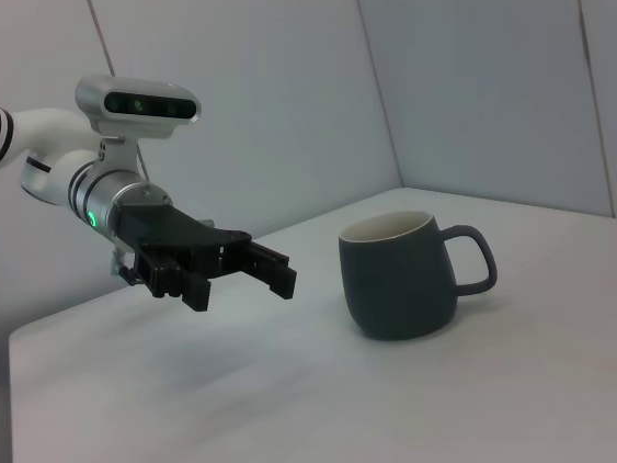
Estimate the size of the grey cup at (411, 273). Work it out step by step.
Physical span ≈ 13.3 cm
Edges: (343, 286), (494, 258)
Span in pixels = √((494 - 343)² + (286 - 258)²) = 154 px
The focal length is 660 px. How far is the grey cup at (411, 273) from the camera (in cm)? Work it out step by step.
Depth = focal length × physical span / span in pixels = 660 × 13.3 / 154 = 57.0 cm
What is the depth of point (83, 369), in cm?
65.5
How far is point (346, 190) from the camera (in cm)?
101.5
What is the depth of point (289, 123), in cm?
96.9
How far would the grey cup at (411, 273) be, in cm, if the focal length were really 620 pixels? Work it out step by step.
Depth = focal length × physical span / span in pixels = 620 × 13.3 / 154 = 53.5 cm
